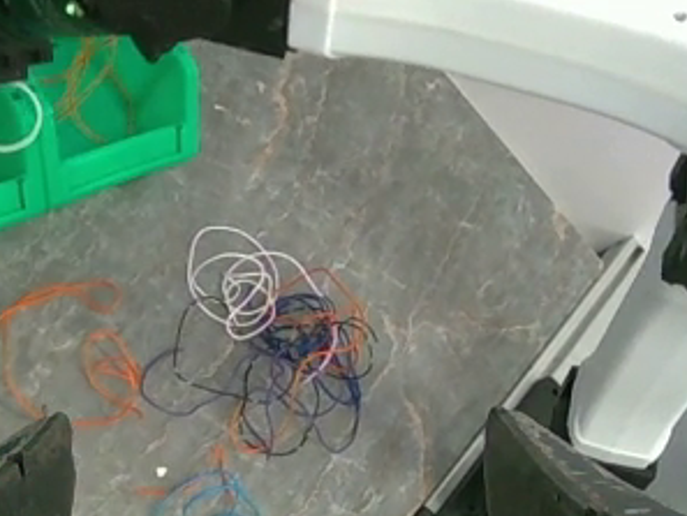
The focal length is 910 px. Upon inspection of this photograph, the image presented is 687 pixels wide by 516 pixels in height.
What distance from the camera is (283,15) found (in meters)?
0.343

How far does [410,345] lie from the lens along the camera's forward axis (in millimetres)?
714

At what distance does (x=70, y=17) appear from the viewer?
1.235ft

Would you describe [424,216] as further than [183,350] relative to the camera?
Yes

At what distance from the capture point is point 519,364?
765 millimetres

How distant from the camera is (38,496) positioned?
12.2cm

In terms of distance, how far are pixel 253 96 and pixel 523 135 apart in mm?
277

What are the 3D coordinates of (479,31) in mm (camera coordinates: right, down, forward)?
(49, -82, 341)

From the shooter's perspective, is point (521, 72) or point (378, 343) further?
point (378, 343)

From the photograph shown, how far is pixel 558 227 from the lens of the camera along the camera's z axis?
856 millimetres

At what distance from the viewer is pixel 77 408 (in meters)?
0.557

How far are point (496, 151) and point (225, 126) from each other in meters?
0.274

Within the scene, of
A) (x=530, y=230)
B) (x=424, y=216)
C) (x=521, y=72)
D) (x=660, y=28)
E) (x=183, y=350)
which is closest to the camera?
(x=660, y=28)

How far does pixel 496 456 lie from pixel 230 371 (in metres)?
0.497

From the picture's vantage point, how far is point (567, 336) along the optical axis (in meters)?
0.807

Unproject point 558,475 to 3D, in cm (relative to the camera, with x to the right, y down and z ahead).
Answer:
(2.7, 2.7, 11.3)

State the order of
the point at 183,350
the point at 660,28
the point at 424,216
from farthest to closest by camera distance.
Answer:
the point at 424,216 → the point at 183,350 → the point at 660,28

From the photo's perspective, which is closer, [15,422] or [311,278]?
[15,422]

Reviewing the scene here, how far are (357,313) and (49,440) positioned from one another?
0.572 meters

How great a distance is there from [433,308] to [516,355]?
0.087 metres

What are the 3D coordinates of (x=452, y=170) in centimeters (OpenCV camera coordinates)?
(9.5, -7.6, 81.3)

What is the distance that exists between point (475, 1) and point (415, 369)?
1.358ft

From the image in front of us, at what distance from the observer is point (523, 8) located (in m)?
0.331
